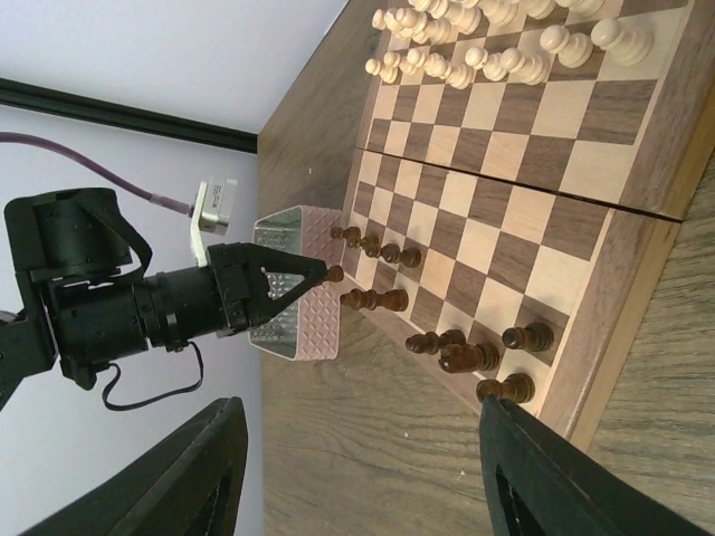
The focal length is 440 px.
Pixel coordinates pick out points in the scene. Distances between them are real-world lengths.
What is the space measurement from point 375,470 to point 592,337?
271 millimetres

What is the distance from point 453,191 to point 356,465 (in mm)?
295

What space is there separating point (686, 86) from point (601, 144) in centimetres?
3.9

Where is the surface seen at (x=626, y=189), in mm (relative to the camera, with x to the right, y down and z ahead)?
(128, -37, 204)

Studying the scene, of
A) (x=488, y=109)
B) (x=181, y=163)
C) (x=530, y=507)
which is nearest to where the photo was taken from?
(x=530, y=507)

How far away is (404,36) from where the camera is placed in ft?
1.11

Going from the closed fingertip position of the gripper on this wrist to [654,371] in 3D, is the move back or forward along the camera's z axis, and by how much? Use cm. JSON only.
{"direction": "forward", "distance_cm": 11.7}

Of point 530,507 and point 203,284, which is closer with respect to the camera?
point 530,507

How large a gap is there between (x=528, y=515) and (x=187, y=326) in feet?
0.97

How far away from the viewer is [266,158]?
0.75 m

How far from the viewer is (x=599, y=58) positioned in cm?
21.9

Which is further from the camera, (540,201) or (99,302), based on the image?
(99,302)

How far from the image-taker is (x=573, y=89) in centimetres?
23.0

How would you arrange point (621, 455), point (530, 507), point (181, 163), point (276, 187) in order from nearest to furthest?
point (530, 507)
point (621, 455)
point (276, 187)
point (181, 163)

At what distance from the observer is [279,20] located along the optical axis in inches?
22.77

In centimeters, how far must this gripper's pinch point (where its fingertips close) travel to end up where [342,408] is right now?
39.4

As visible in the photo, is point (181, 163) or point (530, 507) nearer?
point (530, 507)

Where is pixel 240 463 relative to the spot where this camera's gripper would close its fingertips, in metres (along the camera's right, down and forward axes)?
(-0.027, 0.010, 0.002)

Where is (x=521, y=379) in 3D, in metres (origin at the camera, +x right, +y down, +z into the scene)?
(0.093, 0.062, 0.243)

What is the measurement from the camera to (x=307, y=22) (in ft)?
1.92

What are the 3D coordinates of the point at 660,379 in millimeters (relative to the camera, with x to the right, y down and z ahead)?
(148, 54, 209)

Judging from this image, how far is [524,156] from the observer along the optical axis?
0.836 ft

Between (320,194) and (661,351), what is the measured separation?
1.374ft

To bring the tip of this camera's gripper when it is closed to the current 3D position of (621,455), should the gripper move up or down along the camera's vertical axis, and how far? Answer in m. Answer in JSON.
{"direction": "down", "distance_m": 0.062}

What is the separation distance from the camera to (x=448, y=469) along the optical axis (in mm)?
329

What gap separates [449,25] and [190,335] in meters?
0.30

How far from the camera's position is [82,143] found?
71.2 centimetres
